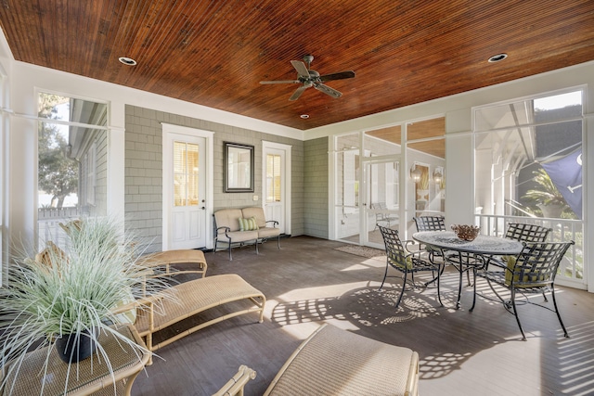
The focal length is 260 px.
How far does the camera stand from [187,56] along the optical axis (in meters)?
3.44

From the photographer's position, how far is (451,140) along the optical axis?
4828 millimetres

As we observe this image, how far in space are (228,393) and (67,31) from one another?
13.1ft

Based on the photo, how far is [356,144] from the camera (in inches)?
272

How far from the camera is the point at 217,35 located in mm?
2986

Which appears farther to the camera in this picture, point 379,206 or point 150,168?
point 379,206

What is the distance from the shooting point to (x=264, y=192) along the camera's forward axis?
681cm

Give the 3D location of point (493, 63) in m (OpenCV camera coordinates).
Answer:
(2.70, -1.85, 3.58)

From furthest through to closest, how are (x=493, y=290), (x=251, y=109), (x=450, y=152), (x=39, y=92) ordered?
1. (x=251, y=109)
2. (x=450, y=152)
3. (x=39, y=92)
4. (x=493, y=290)

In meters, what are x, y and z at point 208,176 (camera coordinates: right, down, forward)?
(-1.95, -0.47, 5.73)

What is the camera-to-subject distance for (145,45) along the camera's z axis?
3.19m

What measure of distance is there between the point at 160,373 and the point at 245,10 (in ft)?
10.7

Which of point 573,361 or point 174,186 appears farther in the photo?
point 174,186

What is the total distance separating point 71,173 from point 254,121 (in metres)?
3.75

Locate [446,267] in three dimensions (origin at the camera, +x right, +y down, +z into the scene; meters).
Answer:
(2.63, 1.22, 4.58)

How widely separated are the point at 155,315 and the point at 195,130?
13.7 feet

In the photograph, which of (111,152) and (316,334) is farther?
(111,152)

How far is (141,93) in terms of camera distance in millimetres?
4695

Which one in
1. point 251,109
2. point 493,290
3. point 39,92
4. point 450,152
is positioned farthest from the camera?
point 251,109

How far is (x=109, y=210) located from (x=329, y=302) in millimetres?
3935

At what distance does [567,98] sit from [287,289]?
16.0 feet

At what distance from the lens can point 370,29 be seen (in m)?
2.85

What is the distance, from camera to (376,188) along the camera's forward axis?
6129 millimetres
